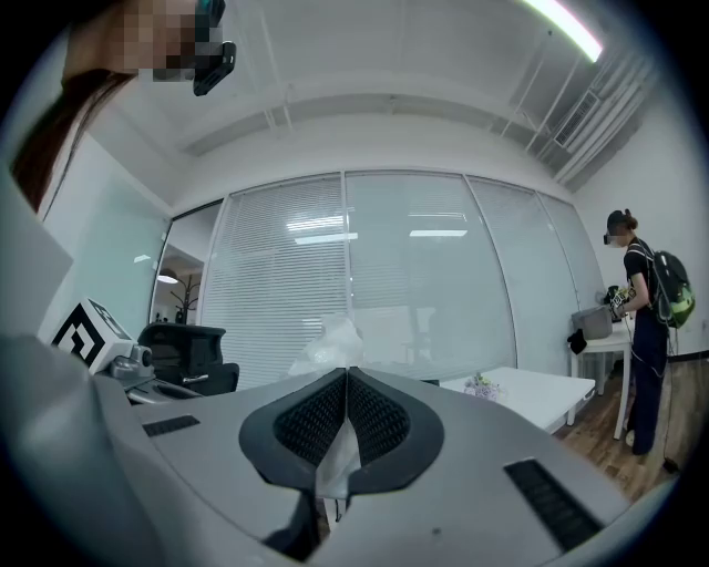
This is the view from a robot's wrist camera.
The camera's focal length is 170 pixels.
**I want to know how far the surface at <339, 257> is from the camera.
A. 53.6 cm
B. 101.6 cm**
B.

**Where along the depth axis is the surface at <325, 174>, counting from the camera?
A. 60.8 cm
B. 118.0 cm**
B.

**How much is the distance from the surface at <339, 257> to the surface at <279, 181>?
A. 86.5 cm
B. 45.0 cm**
A.

**Which object, the surface at <492, 179> or the surface at <449, 270>, has more distance to the camera?
A. the surface at <492, 179>
B. the surface at <449, 270>**
A.

**What's the range from the camera to the surface at <366, 146>?
A. 535.5 cm
B. 126.1 cm
C. 259.8 cm**
B.

